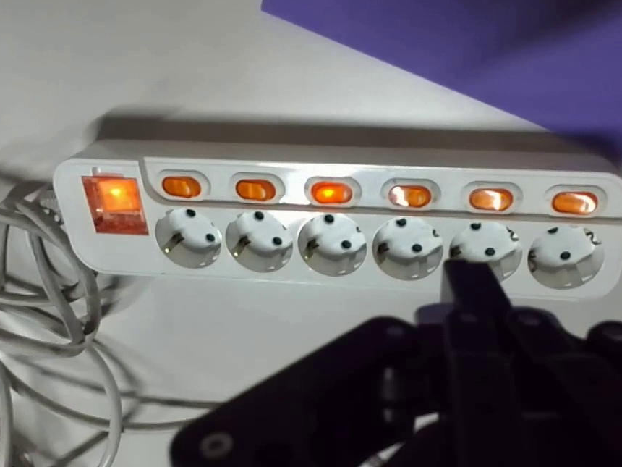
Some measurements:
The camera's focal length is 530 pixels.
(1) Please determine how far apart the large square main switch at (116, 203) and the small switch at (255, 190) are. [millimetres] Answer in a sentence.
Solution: The 3D distance between the large square main switch at (116, 203) and the small switch at (255, 190) comes to 78 millimetres.
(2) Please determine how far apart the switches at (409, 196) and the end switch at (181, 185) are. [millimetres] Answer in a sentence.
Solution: The 3D distance between the switches at (409, 196) and the end switch at (181, 185) comes to 122 millimetres.
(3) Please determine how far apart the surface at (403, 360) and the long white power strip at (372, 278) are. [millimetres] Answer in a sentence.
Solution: The 3D distance between the surface at (403, 360) and the long white power strip at (372, 278) comes to 189 millimetres.
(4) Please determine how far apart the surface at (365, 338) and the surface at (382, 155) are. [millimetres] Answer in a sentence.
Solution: The 3D distance between the surface at (365, 338) and the surface at (382, 155) comes to 186 millimetres.
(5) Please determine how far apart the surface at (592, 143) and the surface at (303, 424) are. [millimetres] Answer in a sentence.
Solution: The 3D distance between the surface at (592, 143) and the surface at (303, 424) comes to 257 millimetres.
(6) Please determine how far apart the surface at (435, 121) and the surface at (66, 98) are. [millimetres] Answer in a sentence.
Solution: The 3D distance between the surface at (435, 121) and the surface at (66, 98) comes to 216 millimetres.
